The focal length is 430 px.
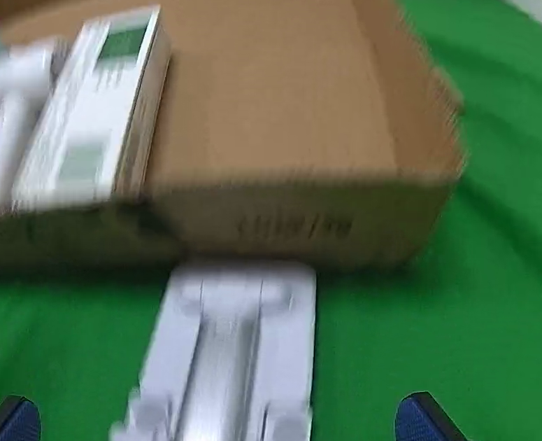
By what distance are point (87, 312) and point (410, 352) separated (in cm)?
15.2

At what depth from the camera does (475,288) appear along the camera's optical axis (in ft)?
0.620

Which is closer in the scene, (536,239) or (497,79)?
(536,239)

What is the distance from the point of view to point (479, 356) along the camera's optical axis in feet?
0.533

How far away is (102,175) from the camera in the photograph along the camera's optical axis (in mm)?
210

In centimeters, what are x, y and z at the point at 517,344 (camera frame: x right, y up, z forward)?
(11.2, -5.0, 16.4)

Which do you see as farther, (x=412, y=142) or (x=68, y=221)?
(x=412, y=142)

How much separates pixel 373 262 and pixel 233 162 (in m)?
0.099

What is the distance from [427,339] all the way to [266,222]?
3.36 inches

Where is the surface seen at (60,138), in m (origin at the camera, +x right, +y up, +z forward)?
(-0.121, 0.050, 0.228)

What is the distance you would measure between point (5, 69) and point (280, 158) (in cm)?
20.8

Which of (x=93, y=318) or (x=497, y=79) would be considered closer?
(x=93, y=318)

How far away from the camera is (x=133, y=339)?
18.1cm

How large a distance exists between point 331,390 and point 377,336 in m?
0.033

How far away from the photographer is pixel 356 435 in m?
0.144

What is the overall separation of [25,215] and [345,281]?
146mm

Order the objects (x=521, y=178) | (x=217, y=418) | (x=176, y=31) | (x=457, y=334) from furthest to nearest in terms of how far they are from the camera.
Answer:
1. (x=176, y=31)
2. (x=521, y=178)
3. (x=457, y=334)
4. (x=217, y=418)

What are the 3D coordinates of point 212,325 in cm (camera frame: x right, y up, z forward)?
(-2.3, -4.1, 16.4)

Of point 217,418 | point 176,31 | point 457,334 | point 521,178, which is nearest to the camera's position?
point 217,418

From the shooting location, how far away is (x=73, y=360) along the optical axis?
17.4cm

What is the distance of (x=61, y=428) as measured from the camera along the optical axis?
0.148m

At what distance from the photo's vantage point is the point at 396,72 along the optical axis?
0.231 meters

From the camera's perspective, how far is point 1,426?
7.6 cm
